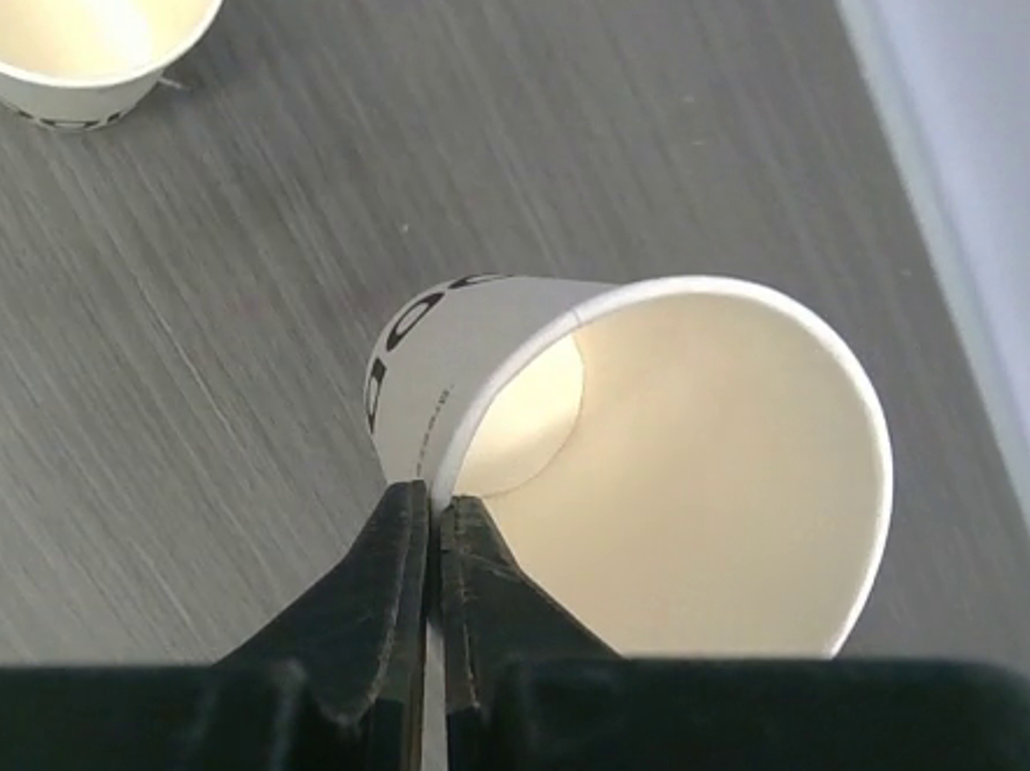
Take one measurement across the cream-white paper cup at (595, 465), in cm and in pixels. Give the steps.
Real size ≈ 9.1 cm
Opposite edges: (380, 463), (890, 468)
Size in the image = √((890 - 380)² + (468 - 463)²) = 510 px
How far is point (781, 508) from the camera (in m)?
0.176
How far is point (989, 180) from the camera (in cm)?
48.0
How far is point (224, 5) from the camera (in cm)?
35.0
